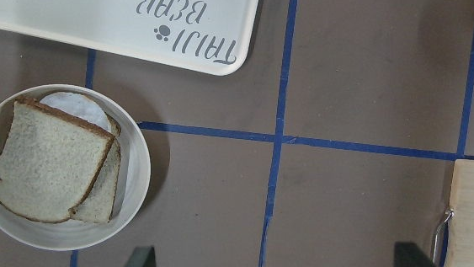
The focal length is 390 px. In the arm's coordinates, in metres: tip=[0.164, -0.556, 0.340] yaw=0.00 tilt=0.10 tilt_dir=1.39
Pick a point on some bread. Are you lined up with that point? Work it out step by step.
Bread: at (53, 156)
Going straight down, the gripper lands at: (249, 154)
Offset right in the picture ≈ -0.228 m
Offset up in the picture ≈ 0.007 m
Picture right, in the arm's axes = (cos(yaw), sin(yaw)) = (cos(0.00), sin(0.00)) = (1.000, 0.000)
Picture up, in the arm's axes = (-sin(yaw), cos(yaw)) = (0.000, 1.000)
Move = offset right · picture right + offset up · picture up = -0.228 · (1.000, 0.000) + 0.007 · (0.000, 1.000) = (-0.228, 0.007) m
Target = tip + move = (0.164, -0.556) + (-0.228, 0.007) = (-0.064, -0.549) m
Length of the move = √((-0.228)² + 0.007²) = 0.228 m
Lined up (within 0.02 m)? 0.228 ≥ 0.02, so no
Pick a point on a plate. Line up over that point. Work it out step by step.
Plate: at (71, 234)
Going straight down, the gripper lands at: (249, 154)
Offset right in the picture ≈ -0.225 m
Offset up in the picture ≈ -0.096 m
Picture right, in the arm's axes = (cos(yaw), sin(yaw)) = (cos(0.00), sin(0.00)) = (1.000, 0.000)
Picture up, in the arm's axes = (-sin(yaw), cos(yaw)) = (0.000, 1.000)
Move = offset right · picture right + offset up · picture up = -0.225 · (1.000, 0.000) + (-0.096) · (0.000, 1.000) = (-0.225, -0.096) m
Target = tip + move = (0.164, -0.556) + (-0.225, -0.096) = (-0.061, -0.652) m
Length of the move = √((-0.225)² + (-0.096)²) = 0.245 m
Lined up before the move (within 0.02 m)? 0.245 ≥ 0.02, so no
